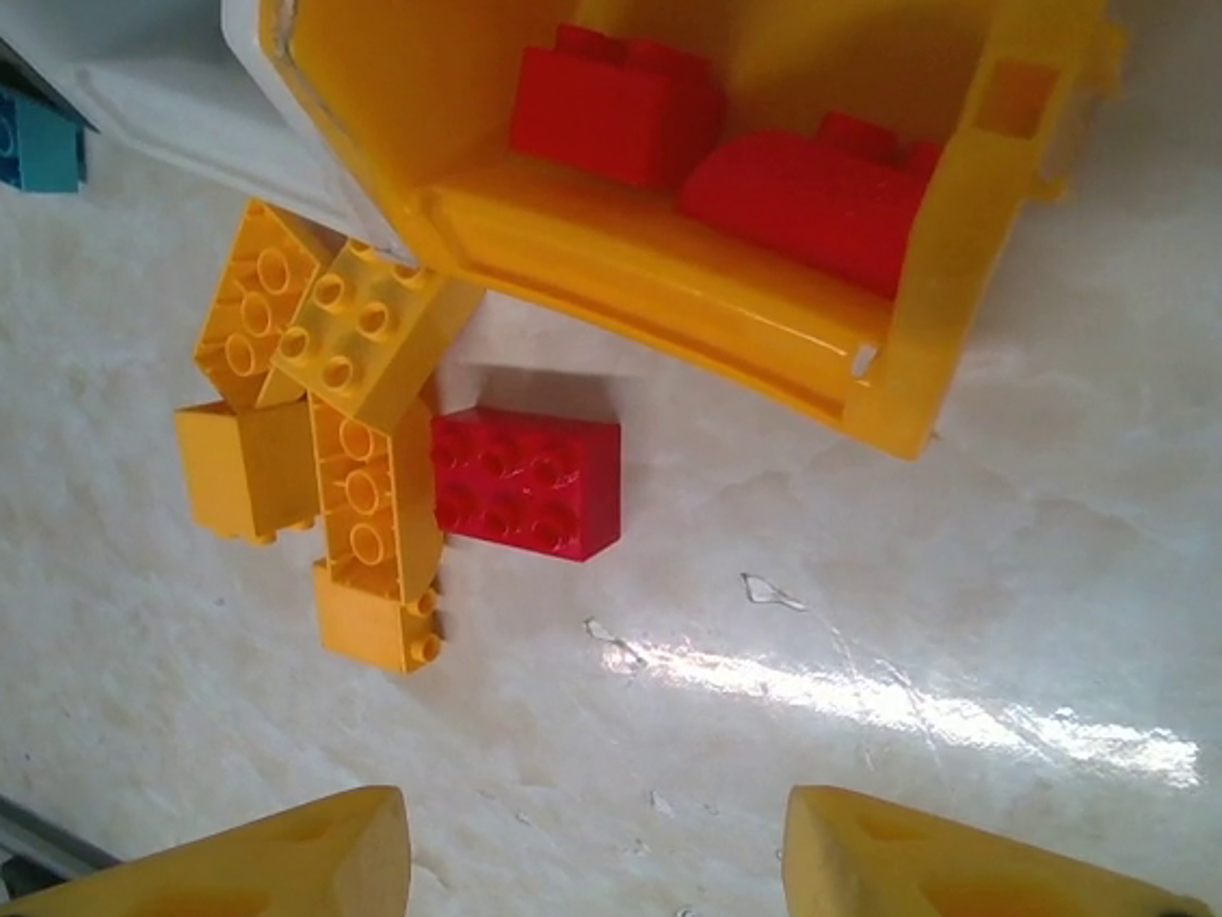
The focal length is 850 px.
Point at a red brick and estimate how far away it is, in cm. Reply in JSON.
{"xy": [526, 481], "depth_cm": 21.5}
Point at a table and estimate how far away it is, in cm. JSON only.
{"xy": [915, 585], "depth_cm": 19.0}
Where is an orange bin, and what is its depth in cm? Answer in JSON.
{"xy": [656, 249], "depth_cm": 15.4}
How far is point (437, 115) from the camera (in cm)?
16.8
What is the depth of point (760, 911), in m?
0.24
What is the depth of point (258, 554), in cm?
31.7
